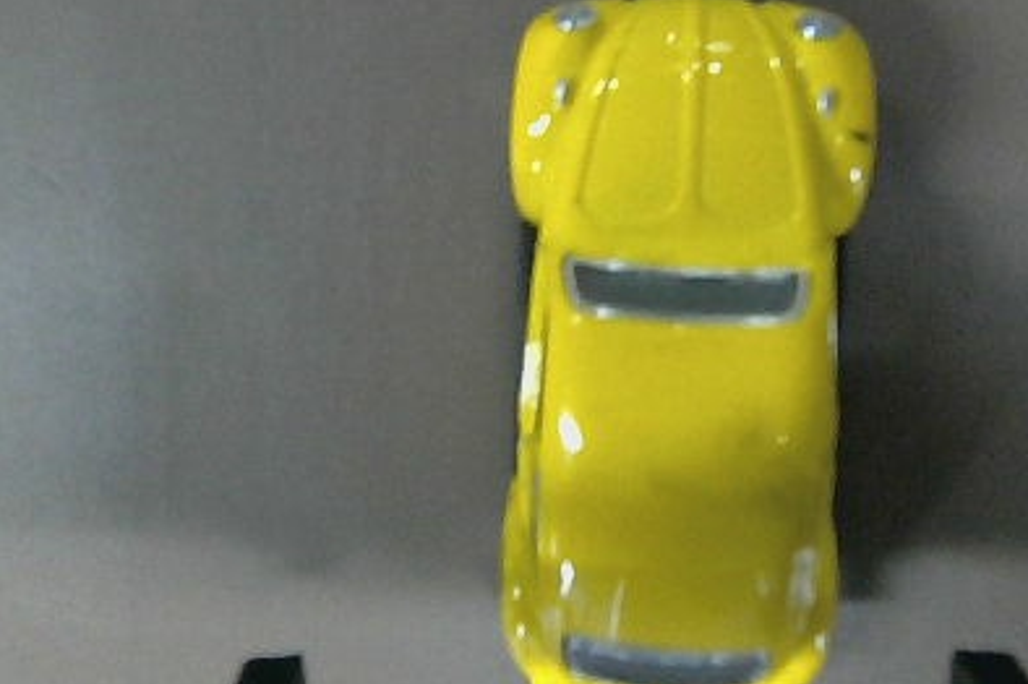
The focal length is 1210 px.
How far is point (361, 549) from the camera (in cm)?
19.7
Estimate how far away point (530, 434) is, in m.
0.162
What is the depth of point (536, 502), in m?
0.159
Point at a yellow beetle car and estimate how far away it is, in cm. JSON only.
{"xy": [695, 129], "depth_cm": 15.3}
